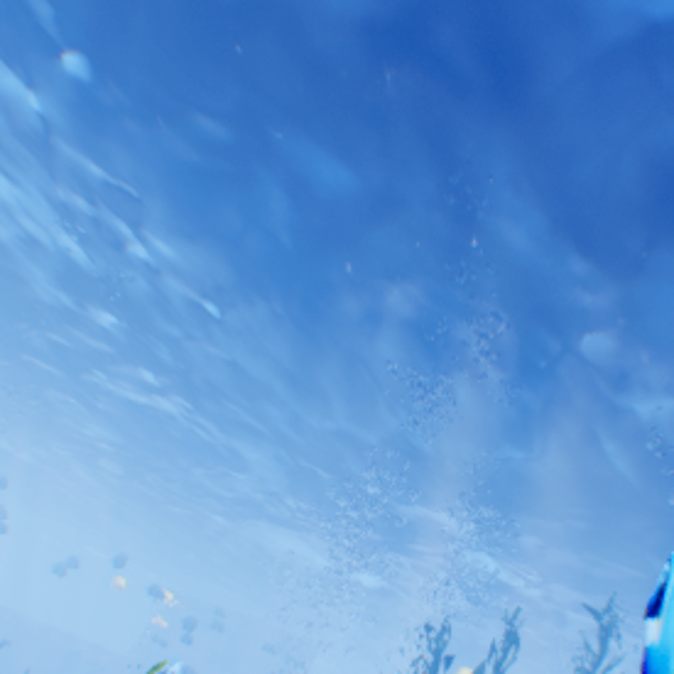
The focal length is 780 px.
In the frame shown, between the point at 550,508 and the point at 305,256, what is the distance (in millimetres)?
9197

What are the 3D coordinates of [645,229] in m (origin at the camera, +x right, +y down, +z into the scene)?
(4.22, -1.39, 10.85)

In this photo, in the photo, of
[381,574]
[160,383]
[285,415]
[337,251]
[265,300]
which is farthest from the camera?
[381,574]

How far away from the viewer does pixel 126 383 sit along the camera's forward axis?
2531 centimetres

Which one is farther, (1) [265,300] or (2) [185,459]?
(2) [185,459]

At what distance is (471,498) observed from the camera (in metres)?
20.9

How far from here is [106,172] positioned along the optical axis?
630 inches

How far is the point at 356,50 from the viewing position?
11.0 metres

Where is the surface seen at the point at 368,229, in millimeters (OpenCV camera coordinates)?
(590, -1639, 13669)

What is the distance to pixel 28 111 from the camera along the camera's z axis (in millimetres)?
15568

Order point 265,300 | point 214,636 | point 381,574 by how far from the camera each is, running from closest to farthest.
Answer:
point 265,300 < point 381,574 < point 214,636

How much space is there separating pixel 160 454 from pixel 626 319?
2181 cm

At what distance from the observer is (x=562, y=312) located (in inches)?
512

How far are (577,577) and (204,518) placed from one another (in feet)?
64.0

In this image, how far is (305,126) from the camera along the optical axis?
40.9 ft

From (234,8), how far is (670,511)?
1283cm

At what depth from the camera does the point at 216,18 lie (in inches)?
460

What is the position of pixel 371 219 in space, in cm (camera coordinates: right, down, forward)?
(62, -176, 1345)

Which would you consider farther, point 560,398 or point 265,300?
point 265,300

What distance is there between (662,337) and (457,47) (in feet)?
17.8

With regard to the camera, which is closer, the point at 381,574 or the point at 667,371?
the point at 667,371

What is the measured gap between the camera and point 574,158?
10543 mm

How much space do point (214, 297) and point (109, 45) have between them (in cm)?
602
